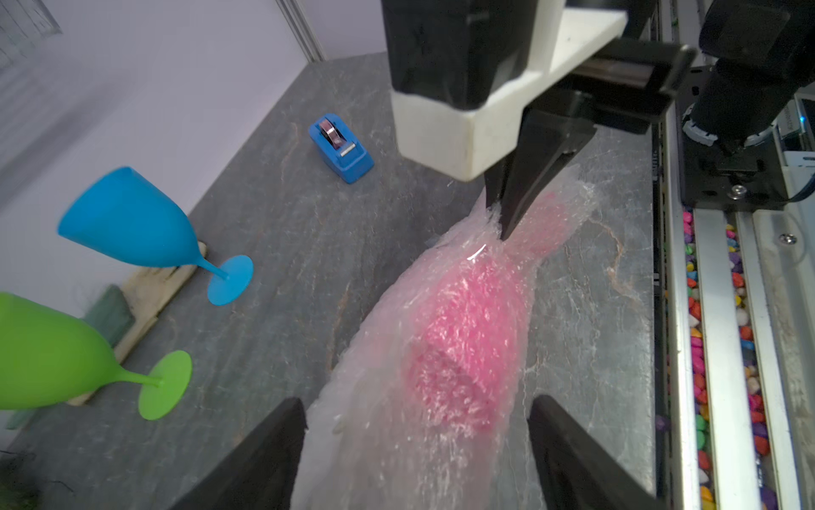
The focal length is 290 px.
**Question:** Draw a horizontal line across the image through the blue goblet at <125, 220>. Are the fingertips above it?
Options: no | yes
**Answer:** no

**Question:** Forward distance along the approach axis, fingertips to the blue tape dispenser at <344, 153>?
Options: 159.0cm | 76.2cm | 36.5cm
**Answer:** 36.5cm

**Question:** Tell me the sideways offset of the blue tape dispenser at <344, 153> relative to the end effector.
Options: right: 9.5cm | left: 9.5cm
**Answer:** left: 9.5cm

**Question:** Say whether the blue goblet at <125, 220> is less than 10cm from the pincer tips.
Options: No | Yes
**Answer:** No

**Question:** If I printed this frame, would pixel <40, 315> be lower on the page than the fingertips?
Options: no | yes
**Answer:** no

